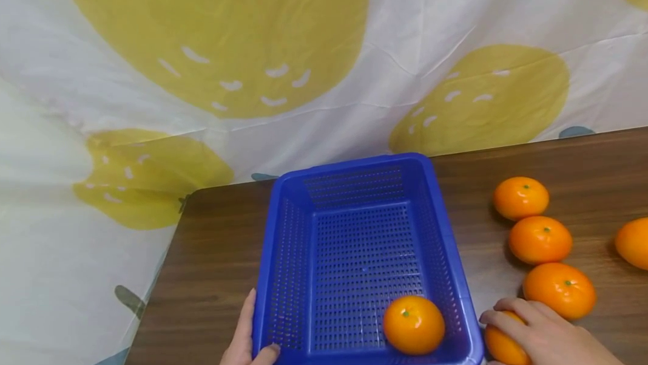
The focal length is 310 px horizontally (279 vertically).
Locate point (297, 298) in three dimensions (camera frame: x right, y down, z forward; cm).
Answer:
(-4.1, 19.6, 47.2)

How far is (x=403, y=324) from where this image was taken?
36.5 centimetres

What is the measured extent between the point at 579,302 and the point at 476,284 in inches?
4.91

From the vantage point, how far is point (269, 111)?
50.0cm

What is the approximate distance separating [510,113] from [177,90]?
533 millimetres

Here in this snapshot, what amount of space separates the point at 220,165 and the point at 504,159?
55.5 centimetres

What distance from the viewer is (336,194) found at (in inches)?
22.42

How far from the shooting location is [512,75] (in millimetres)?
461

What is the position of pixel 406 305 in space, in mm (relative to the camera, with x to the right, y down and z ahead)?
(104, 170, 377)

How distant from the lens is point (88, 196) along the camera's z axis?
1.726 feet

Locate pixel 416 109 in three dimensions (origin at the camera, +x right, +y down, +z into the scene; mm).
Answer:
(147, -128, 496)

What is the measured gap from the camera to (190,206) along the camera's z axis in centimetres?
72.2

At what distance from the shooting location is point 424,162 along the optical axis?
1.596ft

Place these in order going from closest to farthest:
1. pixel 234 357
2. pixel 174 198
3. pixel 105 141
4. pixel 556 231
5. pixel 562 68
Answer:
pixel 234 357 < pixel 556 231 < pixel 562 68 < pixel 105 141 < pixel 174 198

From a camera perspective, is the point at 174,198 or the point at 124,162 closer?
the point at 124,162

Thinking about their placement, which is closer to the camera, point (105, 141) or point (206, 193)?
point (105, 141)

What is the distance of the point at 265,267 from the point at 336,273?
132 millimetres

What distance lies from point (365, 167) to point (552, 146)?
370 millimetres

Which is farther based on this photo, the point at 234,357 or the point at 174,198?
the point at 174,198

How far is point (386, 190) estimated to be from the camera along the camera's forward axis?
555mm

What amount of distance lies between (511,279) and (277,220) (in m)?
0.37

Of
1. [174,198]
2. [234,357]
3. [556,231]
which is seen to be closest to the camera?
[234,357]

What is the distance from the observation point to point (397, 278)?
483 millimetres
